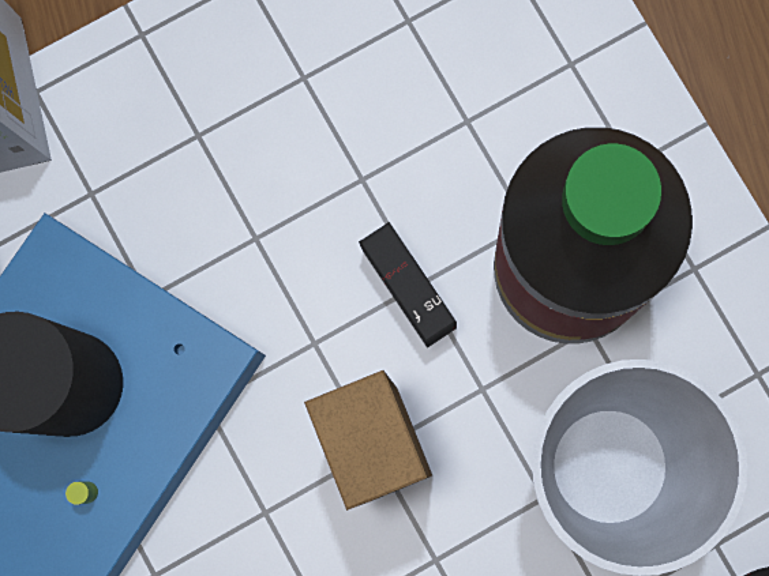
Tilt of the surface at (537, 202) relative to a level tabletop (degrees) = 53
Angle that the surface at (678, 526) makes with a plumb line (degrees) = 8
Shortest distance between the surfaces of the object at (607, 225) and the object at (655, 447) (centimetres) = 1.6
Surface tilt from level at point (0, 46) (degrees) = 90
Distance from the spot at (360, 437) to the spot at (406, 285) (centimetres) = 9.5
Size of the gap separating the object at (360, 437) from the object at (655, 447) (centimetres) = 3.7
